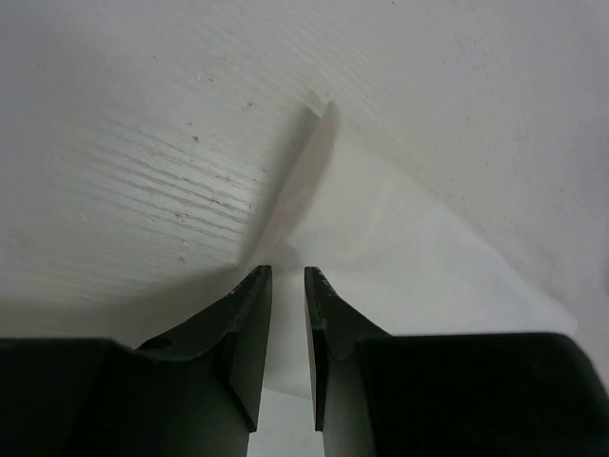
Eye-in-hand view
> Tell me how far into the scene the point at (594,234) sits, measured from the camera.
The range from the camera to the point at (594,234) is 456 mm.
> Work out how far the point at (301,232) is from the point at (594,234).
Going straight from the point at (301,232) to the point at (594,234) covers 466 mm.
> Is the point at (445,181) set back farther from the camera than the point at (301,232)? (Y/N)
Y.
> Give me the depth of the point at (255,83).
The point at (255,83) sits 154 mm from the camera.
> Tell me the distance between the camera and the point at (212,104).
Looking through the camera, the point at (212,104) is about 142 mm away.
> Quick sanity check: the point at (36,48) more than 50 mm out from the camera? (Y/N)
Y.
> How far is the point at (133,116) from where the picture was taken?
From where the picture was taken, the point at (133,116) is about 125 mm away.
